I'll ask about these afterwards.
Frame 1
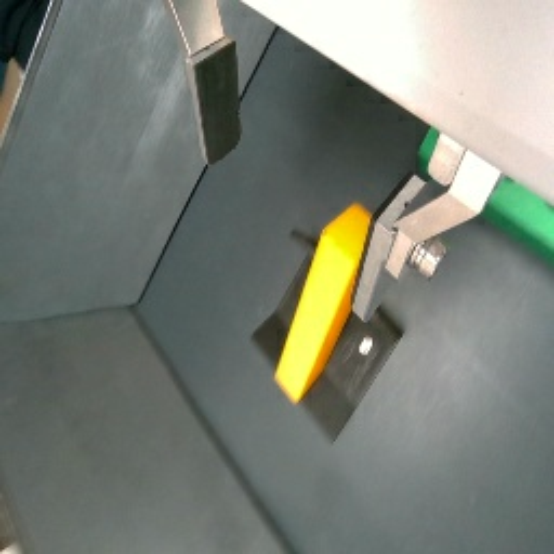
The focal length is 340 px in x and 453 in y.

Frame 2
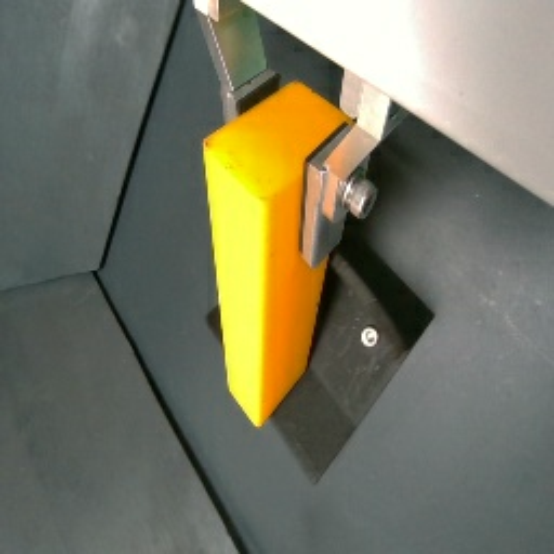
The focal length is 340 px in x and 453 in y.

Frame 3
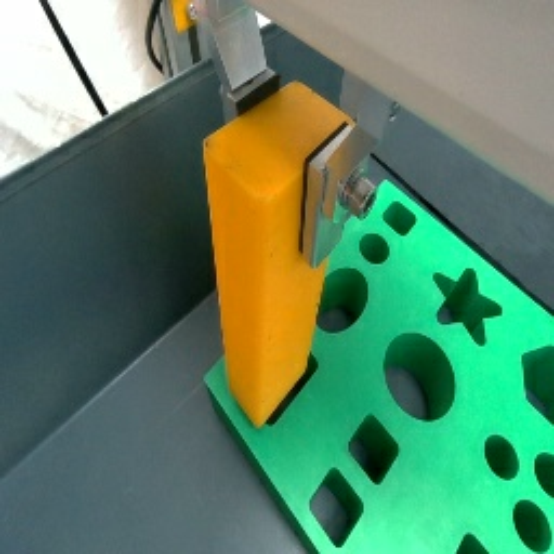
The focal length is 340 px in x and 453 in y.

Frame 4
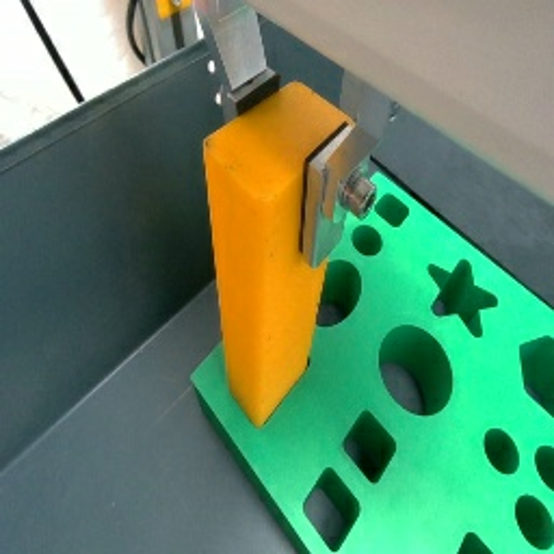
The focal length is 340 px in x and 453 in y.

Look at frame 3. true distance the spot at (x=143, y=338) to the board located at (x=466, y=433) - 10 inches
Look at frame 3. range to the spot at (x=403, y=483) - 9 inches
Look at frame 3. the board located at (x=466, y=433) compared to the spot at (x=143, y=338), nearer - the board located at (x=466, y=433)
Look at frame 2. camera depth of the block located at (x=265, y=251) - 5 inches
